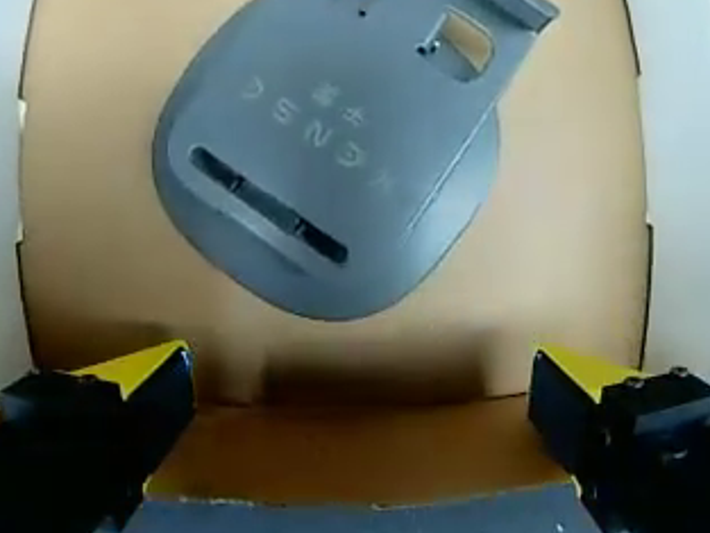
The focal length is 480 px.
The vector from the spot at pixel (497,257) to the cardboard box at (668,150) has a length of 5.3cm.
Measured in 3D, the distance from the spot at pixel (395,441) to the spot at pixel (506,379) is 3.5cm.
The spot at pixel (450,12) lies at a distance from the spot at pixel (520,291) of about 7.1cm.
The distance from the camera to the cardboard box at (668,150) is 10.1cm.
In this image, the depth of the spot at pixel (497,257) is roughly 11.7cm.
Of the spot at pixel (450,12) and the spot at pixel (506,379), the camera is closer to the spot at pixel (450,12).
